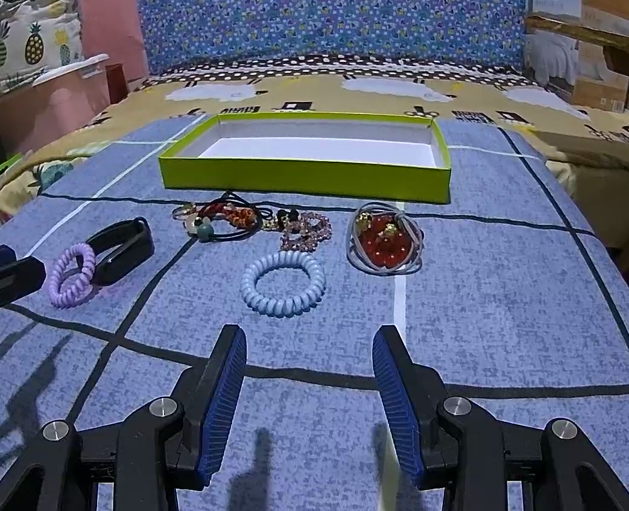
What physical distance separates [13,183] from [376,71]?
120.3 cm

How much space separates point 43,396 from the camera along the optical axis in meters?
0.152

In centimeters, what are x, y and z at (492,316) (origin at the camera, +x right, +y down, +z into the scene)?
(10.5, 3.6, 20.0)

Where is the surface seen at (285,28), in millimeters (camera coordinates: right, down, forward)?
(-114, -917, 1302)

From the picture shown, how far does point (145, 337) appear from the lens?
193 mm

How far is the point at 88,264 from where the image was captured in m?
0.220

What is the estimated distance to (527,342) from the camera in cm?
18.1

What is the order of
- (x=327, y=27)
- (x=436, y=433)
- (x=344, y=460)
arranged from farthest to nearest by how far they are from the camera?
1. (x=327, y=27)
2. (x=344, y=460)
3. (x=436, y=433)

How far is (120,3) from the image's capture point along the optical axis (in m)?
1.212

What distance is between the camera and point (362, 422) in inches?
5.99

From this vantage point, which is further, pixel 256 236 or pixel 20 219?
pixel 20 219

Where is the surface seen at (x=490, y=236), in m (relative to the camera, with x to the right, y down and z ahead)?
(0.136, -0.014, 0.264)

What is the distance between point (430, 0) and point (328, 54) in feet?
1.594

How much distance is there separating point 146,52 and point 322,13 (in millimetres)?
803

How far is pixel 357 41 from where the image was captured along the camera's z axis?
1.315m

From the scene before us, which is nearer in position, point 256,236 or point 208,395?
point 208,395

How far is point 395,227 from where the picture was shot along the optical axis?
0.807 ft

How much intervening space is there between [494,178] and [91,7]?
6.025 ft

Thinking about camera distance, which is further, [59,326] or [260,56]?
[260,56]

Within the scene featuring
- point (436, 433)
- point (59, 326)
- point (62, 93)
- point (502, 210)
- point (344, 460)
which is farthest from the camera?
point (62, 93)

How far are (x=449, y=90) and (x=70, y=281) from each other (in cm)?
110.7

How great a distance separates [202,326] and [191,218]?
0.115 meters

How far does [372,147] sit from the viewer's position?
41.1 centimetres
